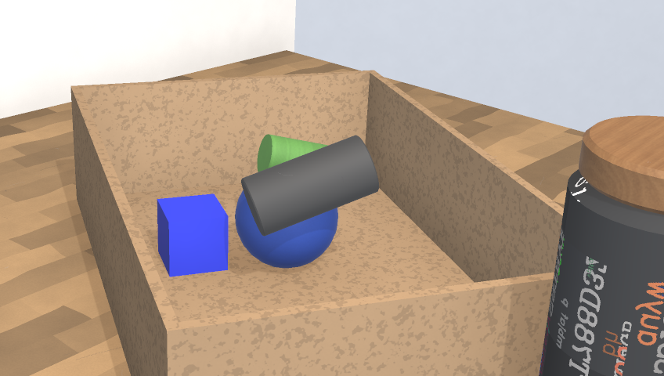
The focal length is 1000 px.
Prompt: Not the length, the width: how wide is the block near <193, 234> (centimeters)?
Response: About 4.0 centimetres.

Prompt: How long is the cylinder near <310, 185> at its longest point (centimeters)?
Response: About 6.6 centimetres.

Prompt: How wide is the cylinder near <310, 185> where the fingers would close on it (centimeters)?
Response: About 3.1 centimetres.

Prompt: distance from camera to the block near <193, 234> (centimeters)?
Response: About 53.6 centimetres.

